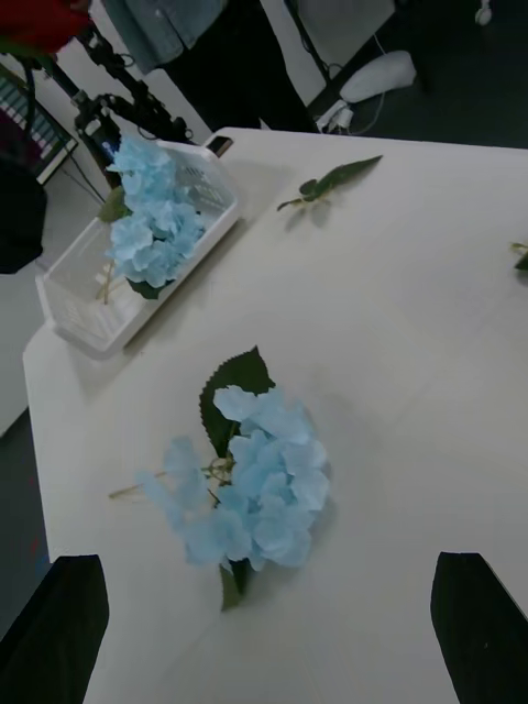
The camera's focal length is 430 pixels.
I'm wondering how far the surface at x=47, y=525 is from the surface at x=282, y=546. Report lengths in centimeters. Format: JSON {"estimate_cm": 40.9}
Estimate depth: the surface at x=282, y=546. Report lengths in centimeters. Format: JSON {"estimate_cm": 34.2}
Check if the surface at x=376, y=65 is closer to camera than the surface at x=47, y=525. Format: JSON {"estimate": false}
How much distance separates the camera from the surface at x=80, y=672? Report lengths in centimeters. Format: JSON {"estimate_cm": 9.2}
what is distance of the surface at x=239, y=653 to the camera
Report lengths in centimeters. Format: JSON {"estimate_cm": 34.5}
Distance from camera: which is greater, the surface at x=353, y=186 or the surface at x=395, y=84? Format: JSON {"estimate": "surface at x=395, y=84"}
How far apart are the surface at x=376, y=65 and the surface at x=239, y=653 in real space, point to point? Report lengths in centimeters. Format: JSON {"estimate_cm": 253.1}
